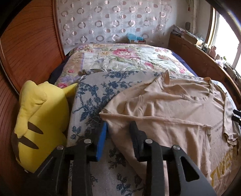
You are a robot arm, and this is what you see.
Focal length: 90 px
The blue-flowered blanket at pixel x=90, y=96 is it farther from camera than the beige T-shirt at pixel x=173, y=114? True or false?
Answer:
true
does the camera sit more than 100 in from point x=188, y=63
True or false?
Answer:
false
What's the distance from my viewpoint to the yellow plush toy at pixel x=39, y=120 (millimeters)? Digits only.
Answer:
222
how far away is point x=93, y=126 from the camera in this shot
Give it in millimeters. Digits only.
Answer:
129
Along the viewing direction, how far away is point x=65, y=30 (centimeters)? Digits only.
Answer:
117.0
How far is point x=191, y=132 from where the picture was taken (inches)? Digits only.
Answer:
4.4
